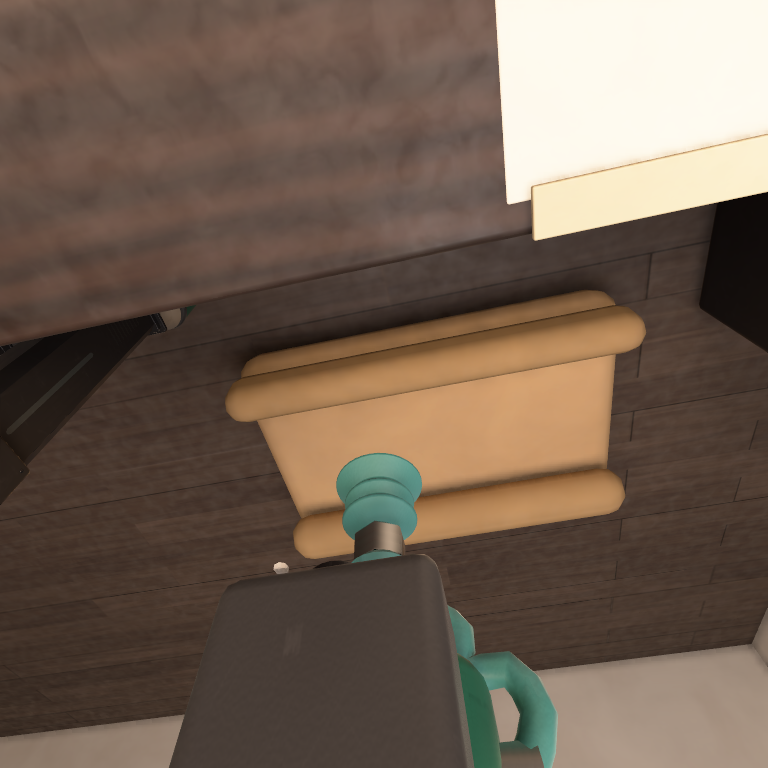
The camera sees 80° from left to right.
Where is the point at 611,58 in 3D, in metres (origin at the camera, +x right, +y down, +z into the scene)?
(0.161, -0.231, 0.322)

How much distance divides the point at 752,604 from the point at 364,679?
2796 millimetres

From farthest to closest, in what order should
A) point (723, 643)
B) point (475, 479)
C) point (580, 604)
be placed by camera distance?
point (723, 643)
point (580, 604)
point (475, 479)

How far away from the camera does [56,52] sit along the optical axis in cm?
31.5

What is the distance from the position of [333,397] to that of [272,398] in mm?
148

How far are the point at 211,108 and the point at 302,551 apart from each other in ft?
4.26

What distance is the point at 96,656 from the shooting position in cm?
218.2

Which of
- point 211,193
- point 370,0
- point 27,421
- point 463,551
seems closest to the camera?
point 370,0

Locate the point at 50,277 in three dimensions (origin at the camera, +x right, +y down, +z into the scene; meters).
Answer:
(-0.293, -0.094, 0.400)

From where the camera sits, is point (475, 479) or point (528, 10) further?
point (475, 479)

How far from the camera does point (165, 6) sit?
303 mm

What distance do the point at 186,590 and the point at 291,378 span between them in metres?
1.34

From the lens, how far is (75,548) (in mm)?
1757

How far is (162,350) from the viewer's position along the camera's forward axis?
130.3 centimetres

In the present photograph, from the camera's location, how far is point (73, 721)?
2.54 m

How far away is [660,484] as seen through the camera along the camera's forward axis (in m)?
1.64

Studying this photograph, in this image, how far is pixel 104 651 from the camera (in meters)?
2.16

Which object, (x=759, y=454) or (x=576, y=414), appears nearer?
(x=576, y=414)

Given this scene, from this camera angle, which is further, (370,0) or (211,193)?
(211,193)

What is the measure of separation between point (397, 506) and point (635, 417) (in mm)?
1582

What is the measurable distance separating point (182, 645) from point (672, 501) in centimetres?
222.4

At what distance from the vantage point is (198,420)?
56.69 inches

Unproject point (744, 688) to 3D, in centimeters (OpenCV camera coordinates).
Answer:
(167.7, 141.6, 211.3)
